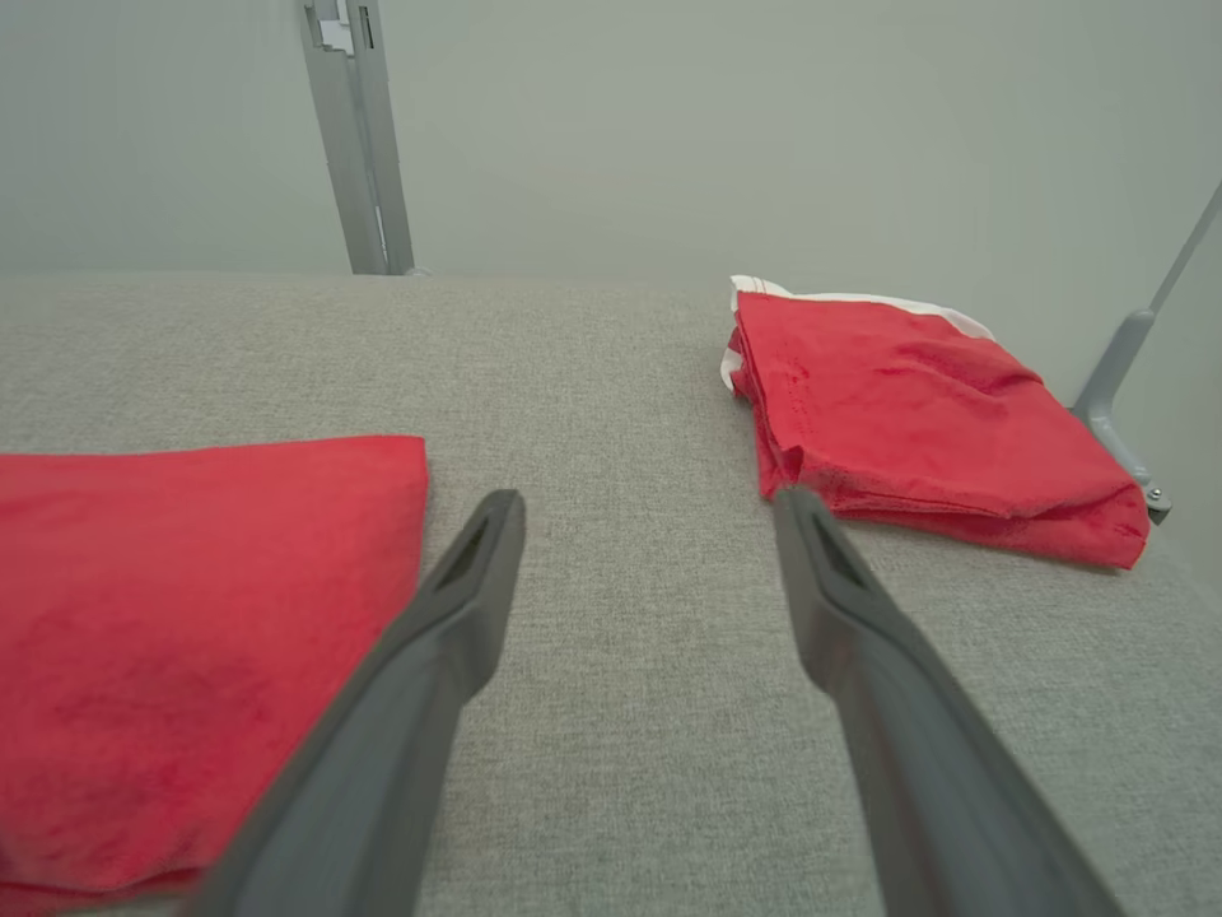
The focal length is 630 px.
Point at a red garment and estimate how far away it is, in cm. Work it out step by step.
Pixel: (923, 431)
Opposite edges: (735, 385), (1113, 459)
Size in the image = sqrt((1113 - 735)^2 + (459 - 385)^2) = 385 px
Real size: about 17.2 cm
Distance from the camera = focal length * real size / size in the image = 630 * 17.2 / 385 = 28.1 cm
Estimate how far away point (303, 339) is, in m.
0.334
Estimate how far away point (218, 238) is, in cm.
63.8
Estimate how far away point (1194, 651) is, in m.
0.235
